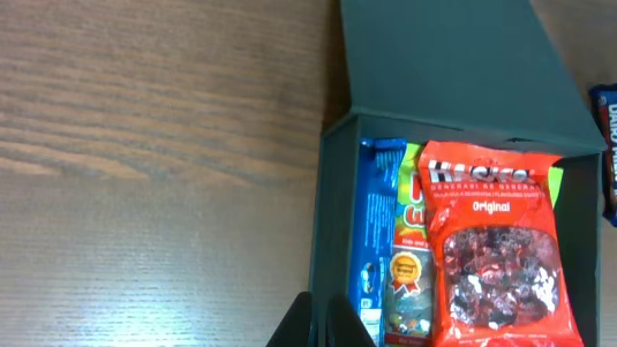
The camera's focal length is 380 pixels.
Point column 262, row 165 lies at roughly 29.8 cm from the camera.
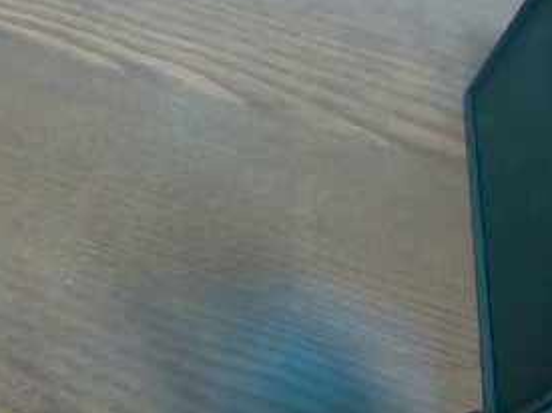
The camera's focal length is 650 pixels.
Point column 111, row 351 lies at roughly 21.8 cm from the camera.
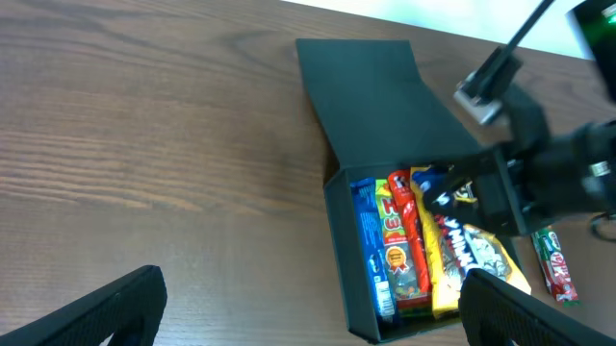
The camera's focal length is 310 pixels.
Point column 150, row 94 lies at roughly 40.7 cm from the camera.
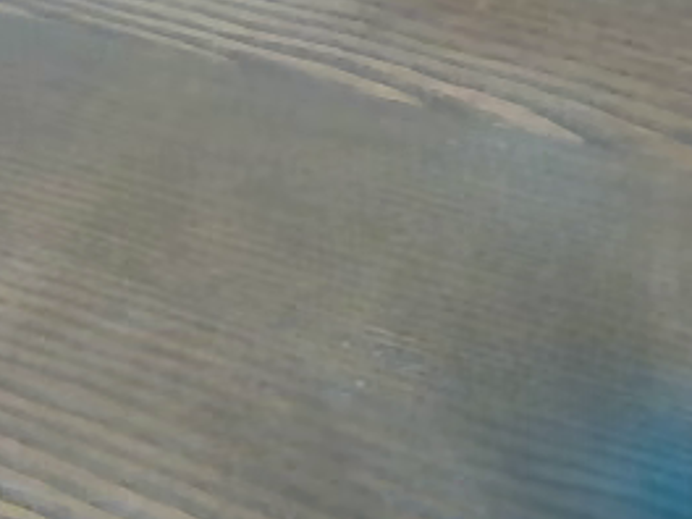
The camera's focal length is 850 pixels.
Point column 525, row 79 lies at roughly 32.4 cm from the camera.
